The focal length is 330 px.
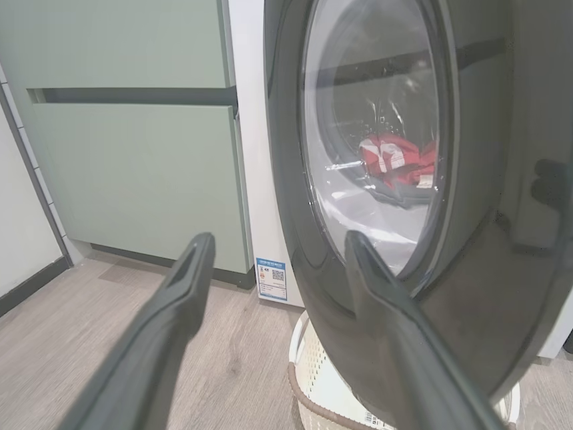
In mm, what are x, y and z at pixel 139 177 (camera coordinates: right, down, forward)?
(-345, -87, 775)

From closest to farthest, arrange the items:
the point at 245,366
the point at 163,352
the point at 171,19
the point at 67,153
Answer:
the point at 163,352 → the point at 171,19 → the point at 245,366 → the point at 67,153

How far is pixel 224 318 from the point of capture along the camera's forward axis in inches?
31.89

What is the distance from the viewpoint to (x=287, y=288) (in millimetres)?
766

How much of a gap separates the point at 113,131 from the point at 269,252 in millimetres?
445

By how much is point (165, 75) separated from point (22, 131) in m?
0.50

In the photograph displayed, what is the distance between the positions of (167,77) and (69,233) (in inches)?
25.27

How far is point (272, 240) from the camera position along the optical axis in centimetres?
71.0

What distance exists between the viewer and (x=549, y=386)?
599 millimetres

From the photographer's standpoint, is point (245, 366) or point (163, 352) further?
point (245, 366)

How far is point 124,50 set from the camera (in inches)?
24.81

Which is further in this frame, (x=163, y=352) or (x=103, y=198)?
(x=103, y=198)

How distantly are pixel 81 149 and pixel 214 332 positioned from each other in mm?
549

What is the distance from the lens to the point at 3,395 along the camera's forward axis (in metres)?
0.64

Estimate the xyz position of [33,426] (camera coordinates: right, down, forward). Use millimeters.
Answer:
(-477, 398, 582)

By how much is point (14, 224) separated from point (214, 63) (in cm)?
72.4

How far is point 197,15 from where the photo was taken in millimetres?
549

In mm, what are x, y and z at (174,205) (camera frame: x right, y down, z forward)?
(-264, -23, 776)

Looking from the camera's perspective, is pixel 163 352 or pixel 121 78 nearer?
pixel 163 352

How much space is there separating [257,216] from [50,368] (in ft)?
1.87

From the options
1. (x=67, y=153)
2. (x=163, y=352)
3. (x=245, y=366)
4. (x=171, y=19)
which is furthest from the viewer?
(x=67, y=153)

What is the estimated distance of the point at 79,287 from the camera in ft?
3.09

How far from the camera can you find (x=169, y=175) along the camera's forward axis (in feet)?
2.43
